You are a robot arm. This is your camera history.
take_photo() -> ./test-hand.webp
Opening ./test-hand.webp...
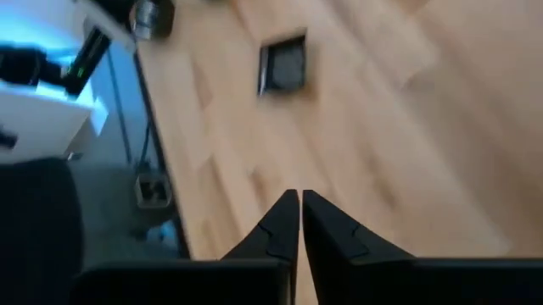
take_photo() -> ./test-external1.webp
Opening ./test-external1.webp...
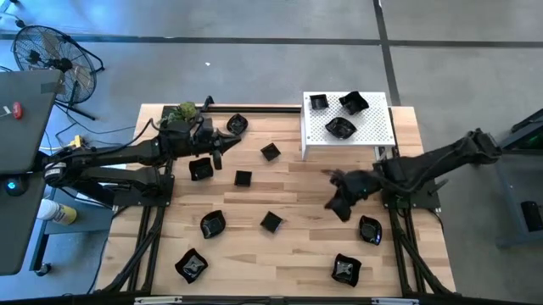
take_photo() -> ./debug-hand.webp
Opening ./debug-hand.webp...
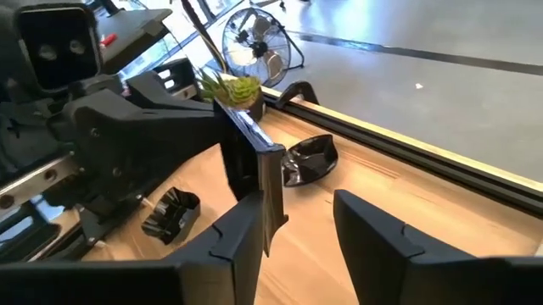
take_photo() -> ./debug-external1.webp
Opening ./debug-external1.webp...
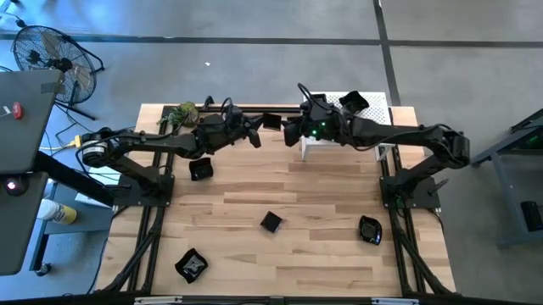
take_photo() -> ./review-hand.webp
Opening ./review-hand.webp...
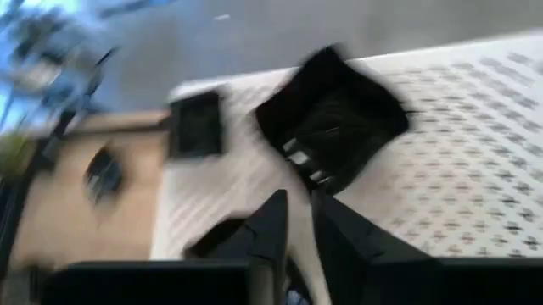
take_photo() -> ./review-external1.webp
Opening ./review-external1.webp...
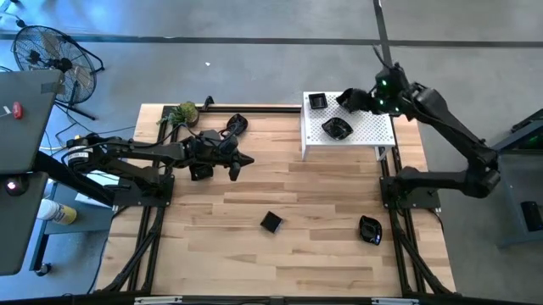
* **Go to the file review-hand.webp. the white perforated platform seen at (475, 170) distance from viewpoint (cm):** 17.5
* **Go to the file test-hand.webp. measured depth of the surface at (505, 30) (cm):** 19.4
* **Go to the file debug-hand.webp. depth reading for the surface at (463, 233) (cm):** 30.1
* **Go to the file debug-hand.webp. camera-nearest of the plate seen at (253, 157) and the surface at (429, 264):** surface at (429, 264)
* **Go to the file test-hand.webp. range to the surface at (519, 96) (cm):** 18.5
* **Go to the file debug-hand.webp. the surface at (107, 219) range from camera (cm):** 51.5
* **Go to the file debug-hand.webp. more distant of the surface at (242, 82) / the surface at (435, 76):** surface at (435, 76)
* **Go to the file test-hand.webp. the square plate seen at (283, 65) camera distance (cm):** 30.1
